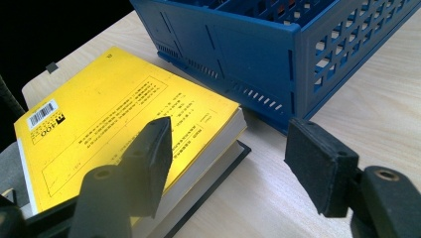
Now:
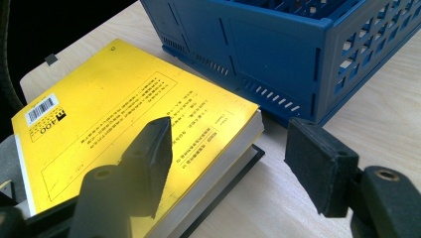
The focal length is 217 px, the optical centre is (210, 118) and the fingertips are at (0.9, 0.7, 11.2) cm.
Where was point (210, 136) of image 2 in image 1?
[195, 133]
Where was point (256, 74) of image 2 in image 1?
[242, 76]
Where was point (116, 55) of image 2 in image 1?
[113, 61]
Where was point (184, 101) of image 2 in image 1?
[173, 102]
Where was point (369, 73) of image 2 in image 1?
[349, 73]
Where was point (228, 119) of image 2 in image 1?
[212, 117]
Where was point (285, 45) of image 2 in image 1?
[263, 48]
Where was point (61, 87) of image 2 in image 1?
[60, 93]
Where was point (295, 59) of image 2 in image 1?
[273, 61]
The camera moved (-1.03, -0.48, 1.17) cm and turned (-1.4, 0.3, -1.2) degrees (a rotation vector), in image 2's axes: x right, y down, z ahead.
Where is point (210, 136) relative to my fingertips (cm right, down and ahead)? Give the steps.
Same point in image 1: (195, 133)
Lens distortion: small
Without the rotation = (195, 133) rotated by (1.4, -0.3, 1.2) degrees = (194, 127)
Disparity in x = 194 − 210 = -16 px
Pixels from centre = 194 − 210 = -16 px
Depth = (focal length × move right − pixels from centre × move ahead) ÷ disparity = (217 × (-1.03) − (-16) × 1.17) ÷ (-16) = (-223.51 − (-18.72)) ÷ (-16) = -204.79 ÷ (-16) = 12.8 cm
Right of the camera = (x − centre x) × depth ÷ focal length = (210 − 210) × 12.8 ÷ 217 = 0.0 cm
Down from the camera = (y − centre y) × depth ÷ focal length = (136 − 118) × 12.8 ÷ 217 = 1.1 cm
From the fingertips = (right, down, depth) − fingertips = (0.0, 1.1, 12.8) − (0.9, 0.7, 11.2) = (-0.9, 0.4, 1.6) cm
Would the fingertips close on that exact spot? maybe
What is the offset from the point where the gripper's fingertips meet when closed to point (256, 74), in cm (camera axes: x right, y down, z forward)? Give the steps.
Same point in image 1: (242, 76)
Lens distortion: small
Without the rotation = (242, 76) rotated by (1.4, -0.3, 1.2) degrees = (242, 71)
Disparity in x = 242 − 256 = -14 px
Pixels from centre = 242 − 210 = 32 px
Depth = (focal length × move right − pixels from centre × move ahead) ÷ disparity = (217 × (-1.03) − 32 × 1.17) ÷ (-14) = (-223.51 − 37.44) ÷ (-14) = -260.95 ÷ (-14) = 18.6 cm
Right of the camera = (x − centre x) × depth ÷ focal length = (256 − 210) × 18.6 ÷ 217 = 3.9 cm
Down from the camera = (y − centre y) × depth ÷ focal length = (74 − 118) × 18.6 ÷ 217 = -3.8 cm
From the fingertips = (right, down, depth) − fingertips = (3.9, -3.8, 18.6) − (0.9, 0.7, 11.2) = (3.0, -4.5, 7.4) cm
Would the fingertips close on that exact spot? no
